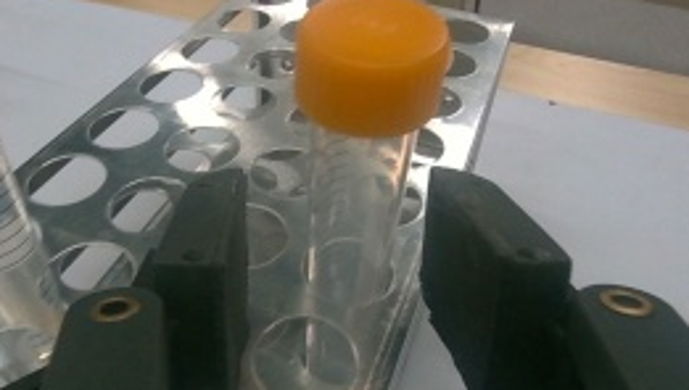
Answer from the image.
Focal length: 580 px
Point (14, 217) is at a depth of 0.11 metres.
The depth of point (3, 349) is 0.10 metres.
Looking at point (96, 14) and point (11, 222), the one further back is point (96, 14).
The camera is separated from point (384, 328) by 0.11 metres.
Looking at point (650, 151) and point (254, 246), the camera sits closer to point (254, 246).
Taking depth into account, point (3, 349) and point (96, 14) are 0.31 metres apart.
